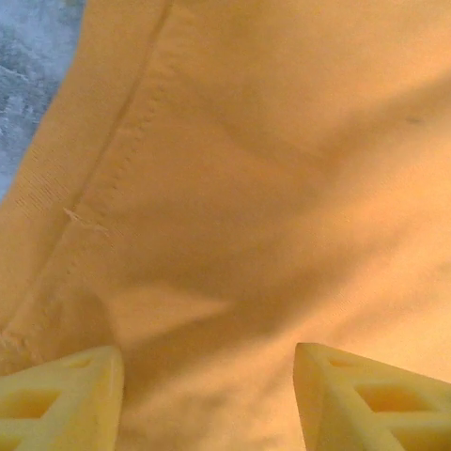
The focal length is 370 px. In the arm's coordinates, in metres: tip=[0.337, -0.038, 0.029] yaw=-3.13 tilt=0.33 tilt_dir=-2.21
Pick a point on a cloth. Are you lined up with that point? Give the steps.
Cloth: at (255, 178)
Spot straight below the gripper: (197, 340)
Gap right in the picture ≈ 0.017 m
Gap up in the picture ≈ 0.046 m
Picture right, in the arm's axes = (cos(yaw), sin(yaw)) = (cos(-3.13), sin(-3.13)) = (-1.000, -0.012)
Picture up, in the arm's axes = (-sin(yaw), cos(yaw)) = (0.012, -1.000)
Move = gap right * picture right + gap up * picture up = 0.017 * (-1.000, -0.012) + 0.046 * (0.012, -1.000) = (-0.016, -0.046) m
Goal = tip + move = (0.337, -0.038) + (-0.016, -0.046) = (0.321, -0.084) m
Distance to move = sqrt((-0.016)^2 + (-0.046)^2) = 0.049 m
Lined up (within 0.02 m)? 0.049 >= 0.02, so no
